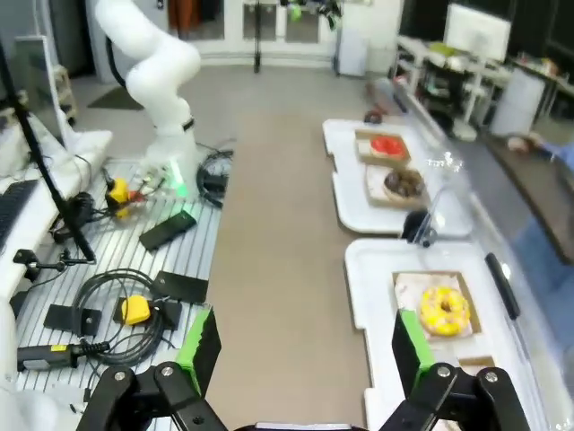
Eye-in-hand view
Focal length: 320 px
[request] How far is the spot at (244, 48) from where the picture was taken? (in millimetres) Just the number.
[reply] 3800
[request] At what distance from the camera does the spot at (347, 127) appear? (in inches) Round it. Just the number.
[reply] 37
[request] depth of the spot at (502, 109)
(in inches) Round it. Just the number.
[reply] 102
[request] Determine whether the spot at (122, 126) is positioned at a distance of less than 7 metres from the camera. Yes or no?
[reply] yes
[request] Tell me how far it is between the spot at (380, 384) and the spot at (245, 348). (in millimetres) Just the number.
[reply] 209
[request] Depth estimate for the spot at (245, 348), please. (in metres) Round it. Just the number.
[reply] 0.46
